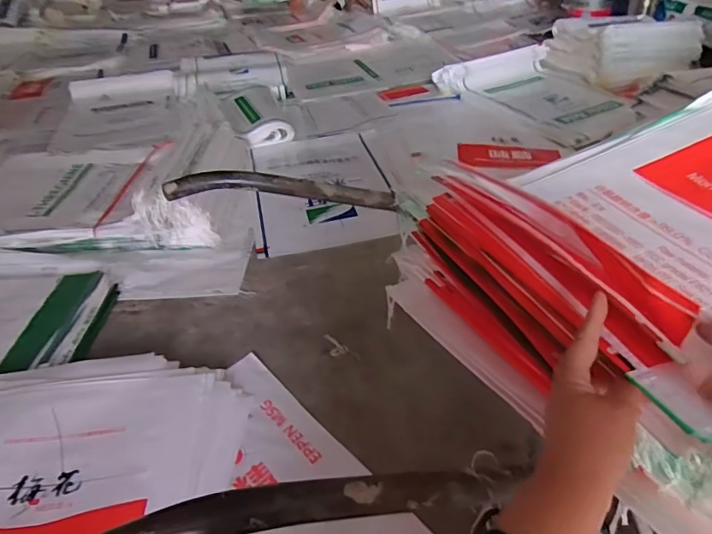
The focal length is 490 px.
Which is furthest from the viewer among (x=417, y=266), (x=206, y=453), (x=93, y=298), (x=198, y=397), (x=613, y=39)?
(x=613, y=39)

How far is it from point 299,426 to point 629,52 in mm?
2243

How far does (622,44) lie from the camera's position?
218.1 centimetres

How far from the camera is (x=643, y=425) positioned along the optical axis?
0.417 m

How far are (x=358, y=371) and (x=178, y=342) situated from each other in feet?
1.415

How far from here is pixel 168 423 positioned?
3.142 ft

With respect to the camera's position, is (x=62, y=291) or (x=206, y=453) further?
(x=62, y=291)

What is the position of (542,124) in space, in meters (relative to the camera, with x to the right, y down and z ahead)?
(0.749, -0.573, 1.959)

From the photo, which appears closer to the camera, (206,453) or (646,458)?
(646,458)

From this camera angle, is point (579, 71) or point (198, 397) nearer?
point (198, 397)

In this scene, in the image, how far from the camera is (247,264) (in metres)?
1.386

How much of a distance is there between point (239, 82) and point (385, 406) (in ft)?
6.753

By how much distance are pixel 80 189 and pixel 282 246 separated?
0.742 metres

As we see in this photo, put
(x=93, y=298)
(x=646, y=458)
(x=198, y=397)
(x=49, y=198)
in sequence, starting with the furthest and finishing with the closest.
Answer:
(x=49, y=198) → (x=93, y=298) → (x=198, y=397) → (x=646, y=458)

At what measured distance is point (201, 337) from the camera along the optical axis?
1.156 meters

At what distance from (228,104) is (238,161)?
0.566m

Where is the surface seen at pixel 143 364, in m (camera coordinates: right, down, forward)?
(-0.473, 0.218, 1.083)

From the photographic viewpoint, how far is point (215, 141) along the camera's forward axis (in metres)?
1.711

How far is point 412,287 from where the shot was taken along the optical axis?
75.9 centimetres

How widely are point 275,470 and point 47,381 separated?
56.8 cm

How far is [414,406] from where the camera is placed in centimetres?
100.5

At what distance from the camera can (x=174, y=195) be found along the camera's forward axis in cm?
80.6

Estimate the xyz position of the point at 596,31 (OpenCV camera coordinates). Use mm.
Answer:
(1122, -1098, 2268)
